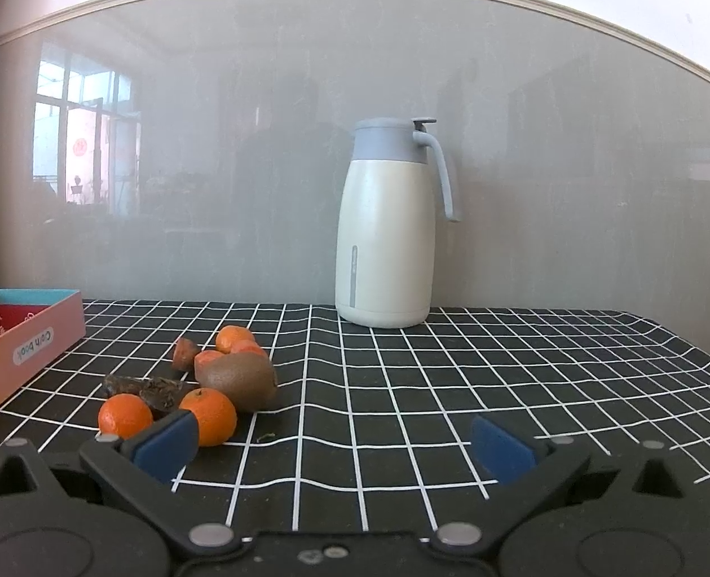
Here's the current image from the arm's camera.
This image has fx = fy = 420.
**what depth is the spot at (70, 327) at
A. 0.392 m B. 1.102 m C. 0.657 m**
A

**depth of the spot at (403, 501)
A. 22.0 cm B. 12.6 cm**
A

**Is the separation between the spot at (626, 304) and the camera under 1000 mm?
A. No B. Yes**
B

